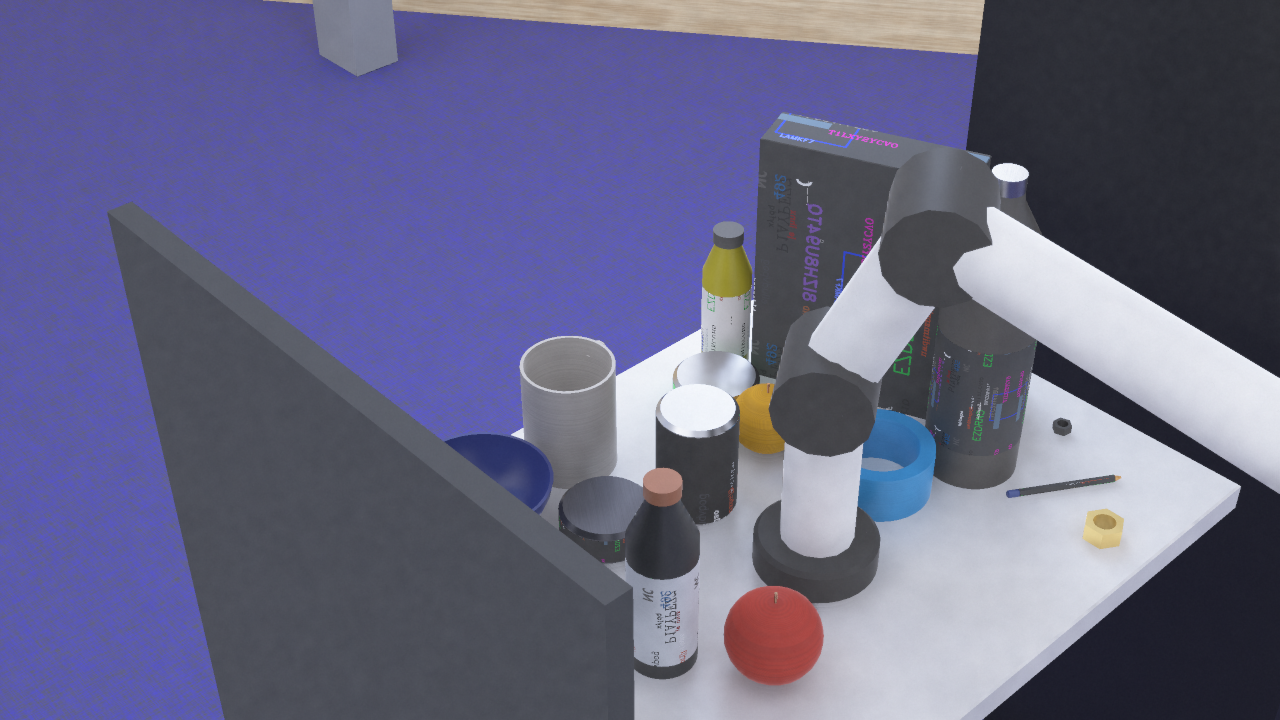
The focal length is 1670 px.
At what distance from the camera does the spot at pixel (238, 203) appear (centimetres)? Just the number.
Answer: 356
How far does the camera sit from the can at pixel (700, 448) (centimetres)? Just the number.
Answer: 144
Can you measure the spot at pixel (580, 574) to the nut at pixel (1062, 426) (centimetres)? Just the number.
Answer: 84
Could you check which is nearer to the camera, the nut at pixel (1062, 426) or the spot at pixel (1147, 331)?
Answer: spot at pixel (1147, 331)
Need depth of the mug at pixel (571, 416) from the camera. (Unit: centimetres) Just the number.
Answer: 149
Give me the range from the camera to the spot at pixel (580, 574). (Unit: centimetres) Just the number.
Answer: 90
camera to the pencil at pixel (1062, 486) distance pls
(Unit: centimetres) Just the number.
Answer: 153
